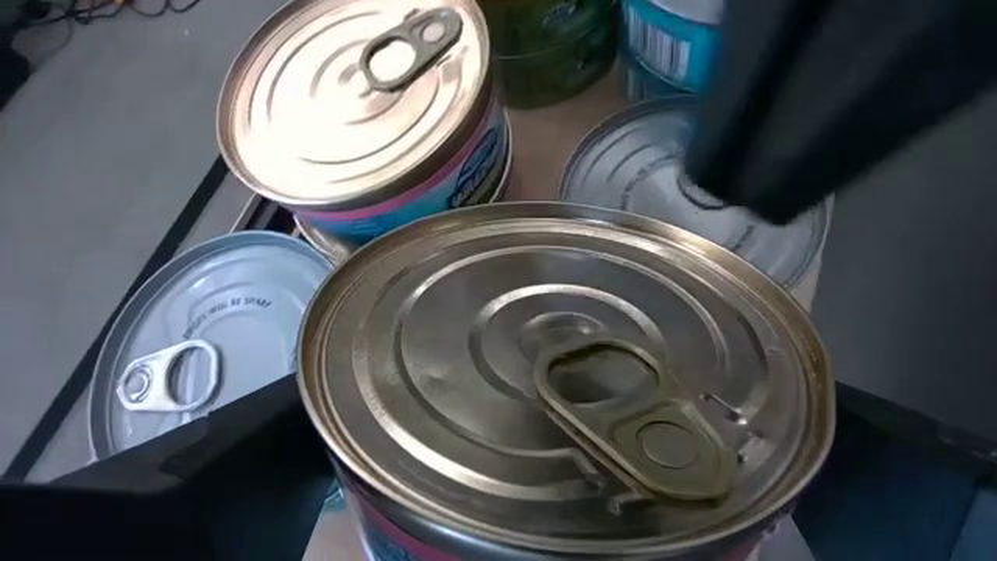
offset to the tin at (x=773, y=246), gripper frame (m):
right by 0.088, then up by 0.006, then forward by 0.080
the can at (x=569, y=407) distance (gripper tips) (m):
0.039
the gold pull-tab lid horizontal offset from tool tip (m):
right by 0.009
